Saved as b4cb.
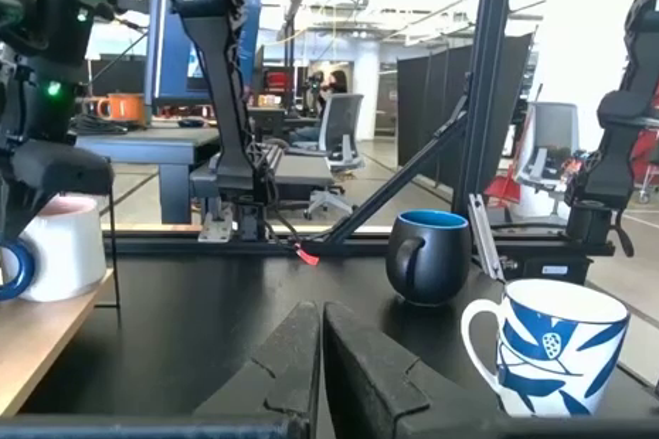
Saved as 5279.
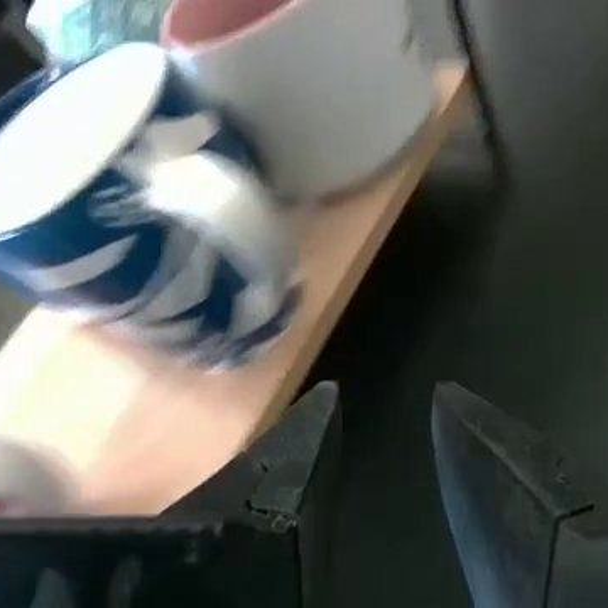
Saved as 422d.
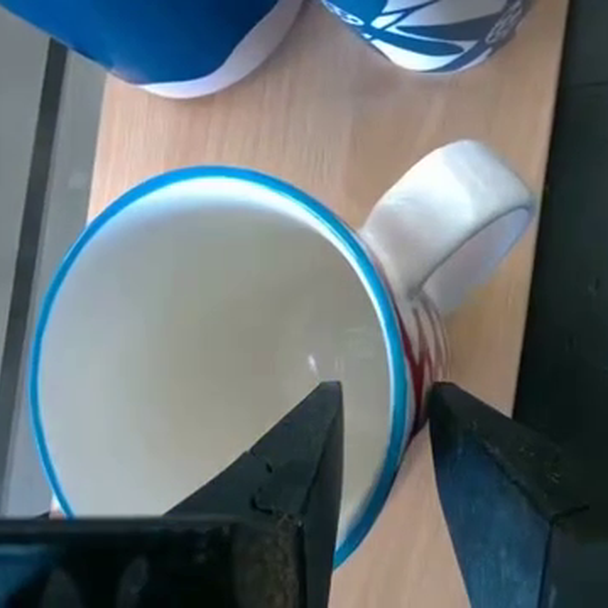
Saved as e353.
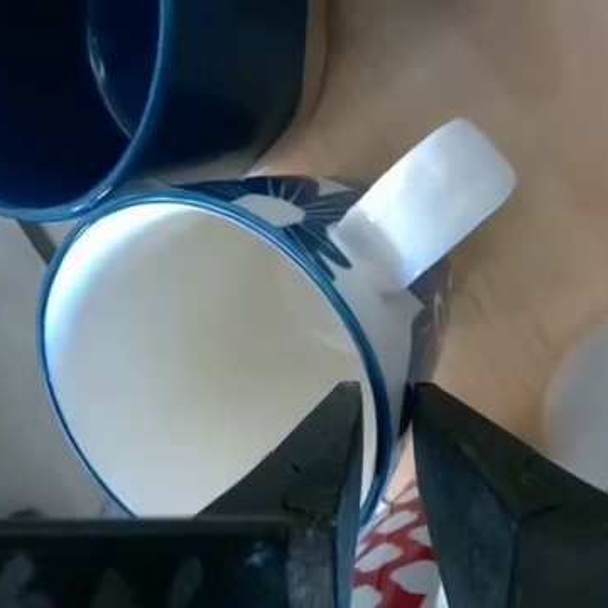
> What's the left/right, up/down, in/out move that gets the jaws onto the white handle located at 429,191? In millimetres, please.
7 mm to the right, 41 mm up and 5 mm forward in the gripper frame.
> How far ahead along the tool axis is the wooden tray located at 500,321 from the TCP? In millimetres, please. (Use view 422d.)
Roughly 76 mm.
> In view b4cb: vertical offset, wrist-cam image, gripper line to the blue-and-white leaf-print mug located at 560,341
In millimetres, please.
Estimate: 118 mm down.
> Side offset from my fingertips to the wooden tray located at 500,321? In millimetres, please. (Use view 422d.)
It's 45 mm to the right.
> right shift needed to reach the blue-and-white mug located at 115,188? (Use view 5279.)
no
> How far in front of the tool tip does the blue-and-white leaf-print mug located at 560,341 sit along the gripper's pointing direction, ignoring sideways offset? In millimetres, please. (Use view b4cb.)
It's 177 mm.
